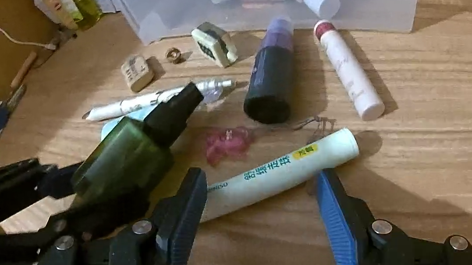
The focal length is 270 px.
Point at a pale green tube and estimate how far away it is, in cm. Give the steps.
Location: (289, 170)
Edge pixels: (270, 162), (282, 191)
Size in the image = √((282 - 270)² + (191 - 162)²) = 31 px
True size ≈ 1.5 cm
Depth = focal length × true size / size in the image = 270 × 1.5 / 31 = 13.1 cm
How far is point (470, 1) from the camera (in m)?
0.18
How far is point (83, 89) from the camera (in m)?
0.25
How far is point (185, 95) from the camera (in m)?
0.16
